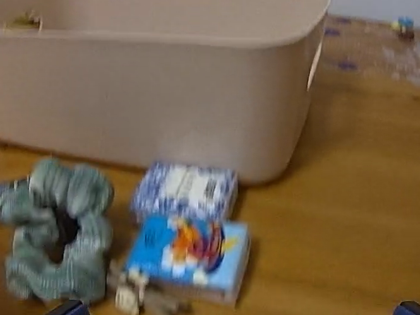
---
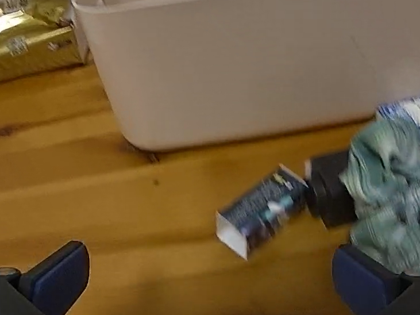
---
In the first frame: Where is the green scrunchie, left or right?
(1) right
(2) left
2
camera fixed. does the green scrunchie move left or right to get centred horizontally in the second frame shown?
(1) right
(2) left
2
